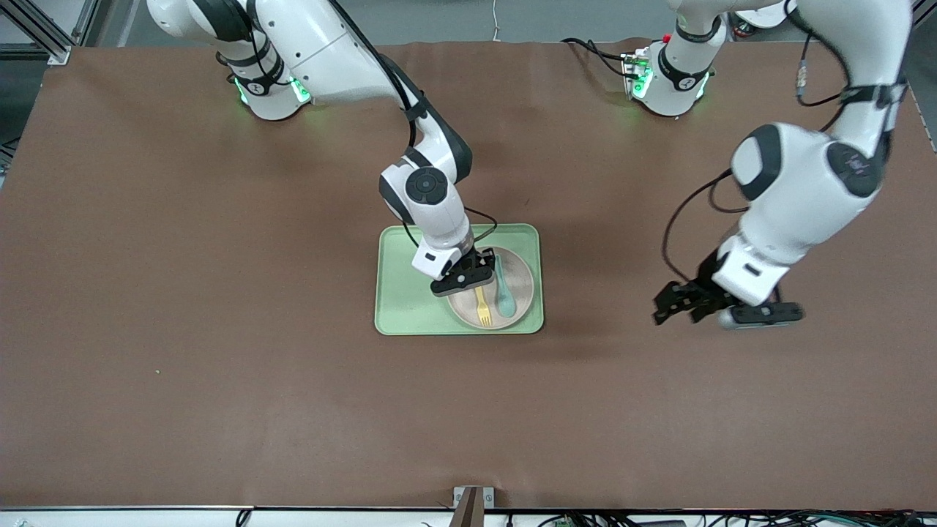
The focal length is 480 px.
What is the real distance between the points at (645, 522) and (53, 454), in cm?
122.1
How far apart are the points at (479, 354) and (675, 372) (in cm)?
42.8
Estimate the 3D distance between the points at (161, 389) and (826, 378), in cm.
144.2
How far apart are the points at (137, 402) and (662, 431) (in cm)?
112.6
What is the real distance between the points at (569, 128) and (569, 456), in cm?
81.0
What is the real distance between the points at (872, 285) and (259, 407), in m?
1.41
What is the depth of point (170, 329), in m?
1.10
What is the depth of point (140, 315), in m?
1.12
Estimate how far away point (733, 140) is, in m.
1.25
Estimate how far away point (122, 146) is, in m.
1.28
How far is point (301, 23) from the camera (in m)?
0.68
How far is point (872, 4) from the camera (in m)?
0.56
